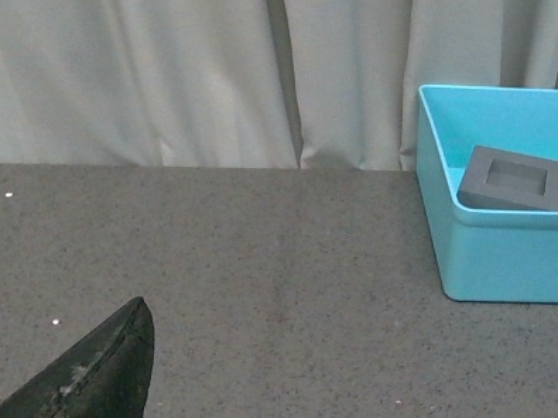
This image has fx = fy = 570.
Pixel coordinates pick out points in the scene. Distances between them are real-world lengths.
The straight-line distance between the point at <363, 305> and the point at <283, 331> is 7.3 cm.
The straight-line distance between the point at <441, 98> and the point at <240, 172> is 24.2 cm.
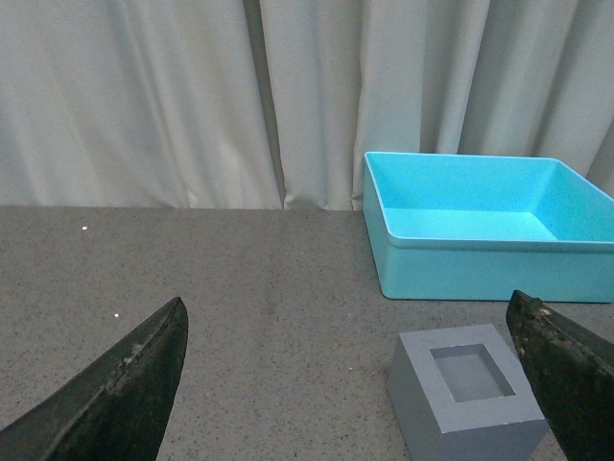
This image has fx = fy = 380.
The straight-line distance between the point at <461, 230> and the point at <453, 345> is 33.5 cm.
The straight-line distance between the point at <327, 112> and the point at <236, 155> is 15.8 cm.
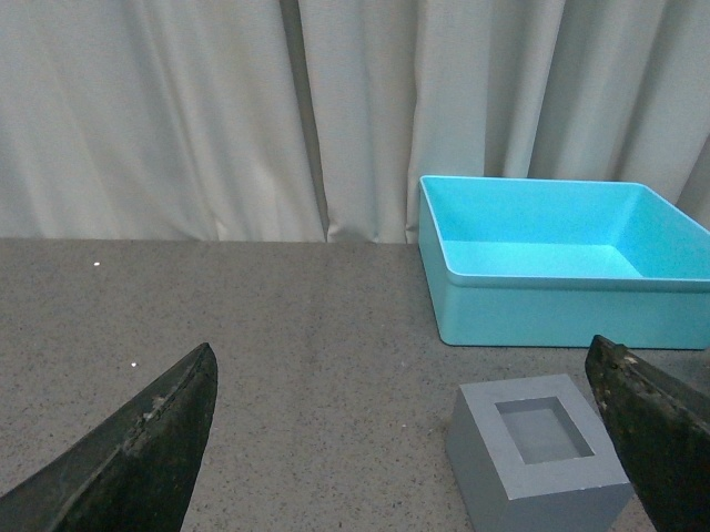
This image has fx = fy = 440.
The straight-line distance between the point at <375, 149> and the point at <488, 235> is 21.5 cm.
The straight-line distance between the point at <94, 272> and the point at <328, 149> is 34.8 cm.
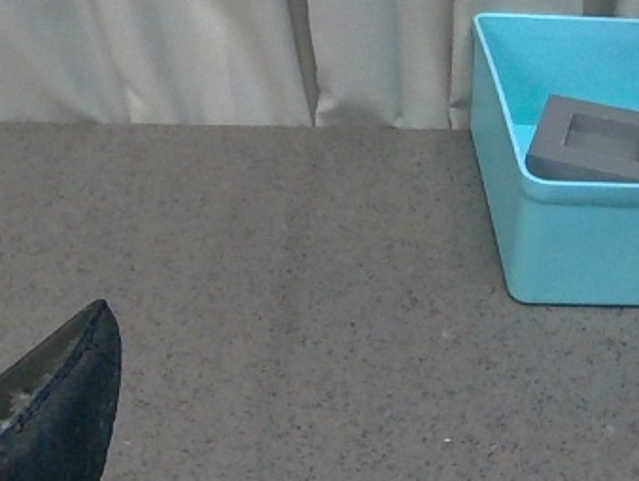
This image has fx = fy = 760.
The straight-line distance between the point at <583, 415> and the point at <137, 27> is 43.8 cm.
The straight-line distance between the point at <486, 249> and the point at <189, 472> is 25.3 cm.
